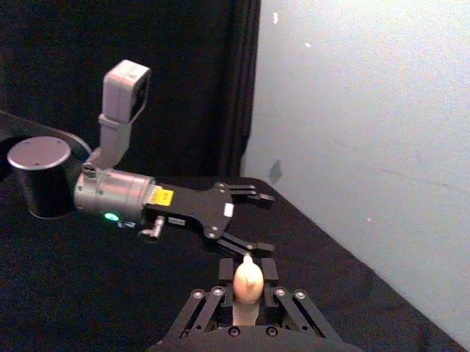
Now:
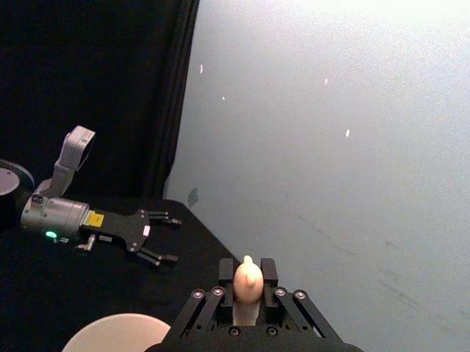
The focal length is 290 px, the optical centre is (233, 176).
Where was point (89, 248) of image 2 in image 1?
[156, 235]
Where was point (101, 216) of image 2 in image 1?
[170, 193]
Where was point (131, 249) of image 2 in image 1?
[211, 235]
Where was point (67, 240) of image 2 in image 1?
[133, 224]
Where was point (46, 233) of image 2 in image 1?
[105, 215]
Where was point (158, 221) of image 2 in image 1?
[242, 198]
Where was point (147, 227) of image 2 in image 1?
[229, 206]
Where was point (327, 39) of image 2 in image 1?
out of view
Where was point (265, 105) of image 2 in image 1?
[373, 36]
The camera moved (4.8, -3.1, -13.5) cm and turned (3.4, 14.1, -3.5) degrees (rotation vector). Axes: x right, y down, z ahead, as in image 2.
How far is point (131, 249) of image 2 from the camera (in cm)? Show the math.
In image 1: (211, 235)
Lens distortion: small
Corrected for the turn = (211, 235) rotated by (-3.4, -14.1, 3.5) degrees = (131, 253)
Parallax in y = 253 - 249 = 4 px, too small to triangulate
Depth by eye ≈ 42.1 cm
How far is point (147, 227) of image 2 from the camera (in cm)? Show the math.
In image 1: (229, 206)
Lens distortion: small
Corrected for the turn = (229, 206) rotated by (-3.4, -14.1, 3.5) degrees = (153, 222)
Parallax in x = 153 - 147 = 6 px, too small to triangulate
Depth by eye ≈ 46.2 cm
